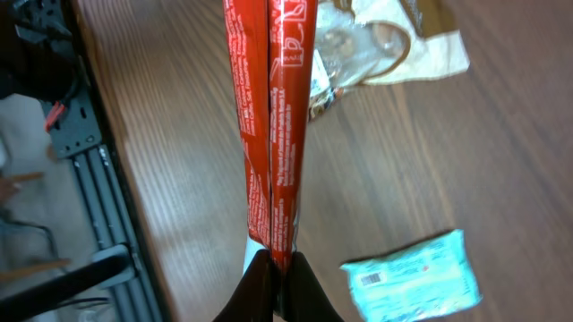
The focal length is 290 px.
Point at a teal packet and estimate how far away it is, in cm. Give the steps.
Pixel: (413, 285)
Edges: (354, 302), (470, 266)
Size in the image = √((470 − 354)² + (302 − 266)²) = 121 px
Real size ≈ 12.7 cm
Depth = focal length × real size ÷ size in the image = 290 × 12.7 ÷ 121 = 30.4 cm
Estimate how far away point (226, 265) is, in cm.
36.3
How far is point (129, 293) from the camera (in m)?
0.368
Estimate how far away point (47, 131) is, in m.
0.393
